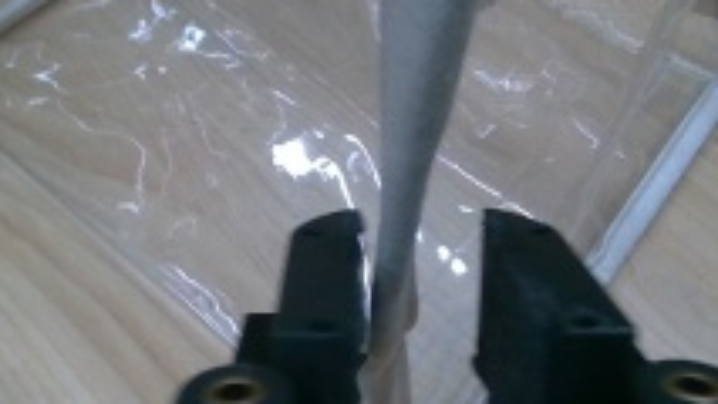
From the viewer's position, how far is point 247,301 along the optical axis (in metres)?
0.22

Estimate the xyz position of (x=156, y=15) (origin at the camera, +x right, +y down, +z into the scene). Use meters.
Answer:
(-0.082, -0.075, 0.297)

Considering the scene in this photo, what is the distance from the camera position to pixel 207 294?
22.4 centimetres

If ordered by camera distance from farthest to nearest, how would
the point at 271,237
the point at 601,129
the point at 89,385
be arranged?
the point at 601,129 > the point at 271,237 > the point at 89,385

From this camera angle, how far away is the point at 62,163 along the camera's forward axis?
0.25 metres

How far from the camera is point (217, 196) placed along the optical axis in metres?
0.24

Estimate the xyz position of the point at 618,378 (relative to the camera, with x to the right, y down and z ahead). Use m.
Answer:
(0.027, 0.019, 0.077)

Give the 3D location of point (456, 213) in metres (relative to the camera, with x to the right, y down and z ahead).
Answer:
(0.032, 0.004, 0.243)

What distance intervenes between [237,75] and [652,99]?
15.5 centimetres

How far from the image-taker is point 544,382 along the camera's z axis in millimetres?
77

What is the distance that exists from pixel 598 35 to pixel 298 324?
251 mm

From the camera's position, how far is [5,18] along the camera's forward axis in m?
0.29

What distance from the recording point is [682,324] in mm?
221

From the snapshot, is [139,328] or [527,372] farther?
[139,328]

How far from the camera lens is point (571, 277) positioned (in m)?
0.09

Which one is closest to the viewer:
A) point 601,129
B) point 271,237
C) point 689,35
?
point 271,237

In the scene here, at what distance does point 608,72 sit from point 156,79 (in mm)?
172

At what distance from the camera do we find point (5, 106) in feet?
0.88

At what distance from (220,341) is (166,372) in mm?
17

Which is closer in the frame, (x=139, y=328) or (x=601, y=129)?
(x=139, y=328)

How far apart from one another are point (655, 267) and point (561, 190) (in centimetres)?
4.0

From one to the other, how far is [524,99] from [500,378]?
0.20 meters

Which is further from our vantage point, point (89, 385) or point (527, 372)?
point (89, 385)
